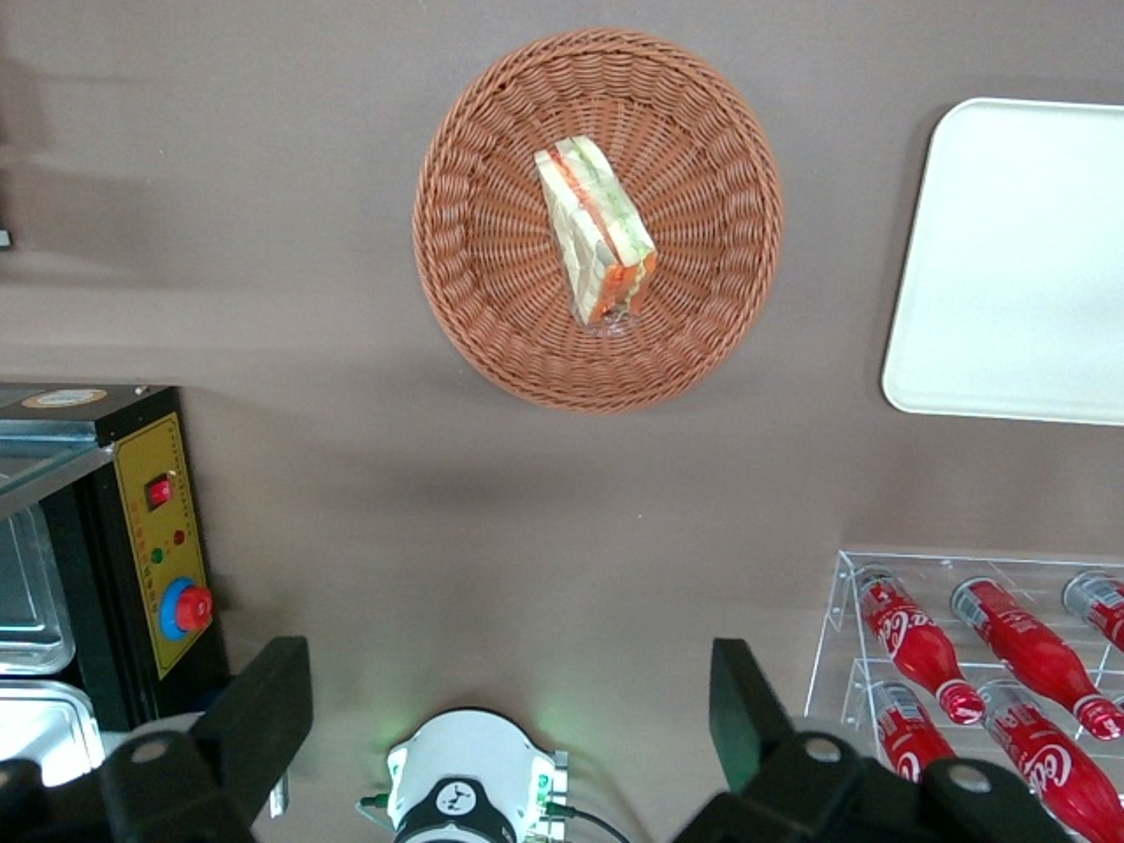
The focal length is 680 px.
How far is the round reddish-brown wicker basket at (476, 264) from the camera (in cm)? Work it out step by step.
Actual size ≈ 29.1 cm
Edge pixels: (413, 221), (782, 221)
Size in pixels = 782 - 413 = 369 px
Depth = focal length * actual size / size in pixels = 680 * 29.1 / 369 = 53.6 cm
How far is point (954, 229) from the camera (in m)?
0.581
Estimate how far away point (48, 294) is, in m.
0.620
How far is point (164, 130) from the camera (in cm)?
57.5
